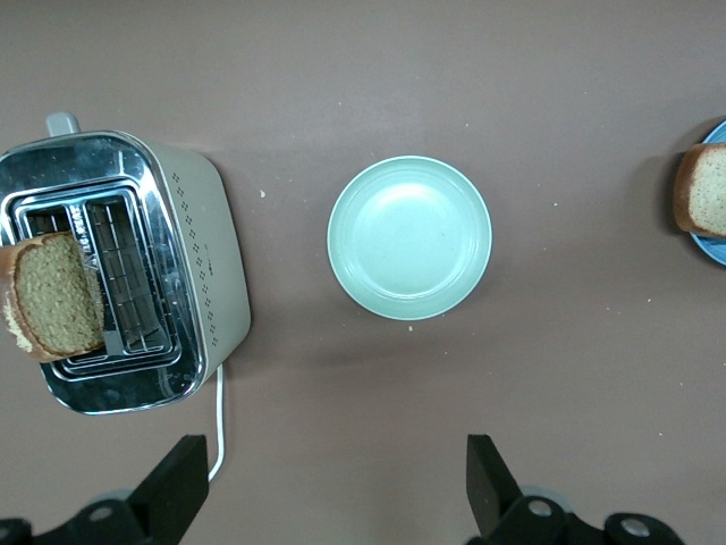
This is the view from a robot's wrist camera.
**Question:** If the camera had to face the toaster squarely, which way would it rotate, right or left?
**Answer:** left

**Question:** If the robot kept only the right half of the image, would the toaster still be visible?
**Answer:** no

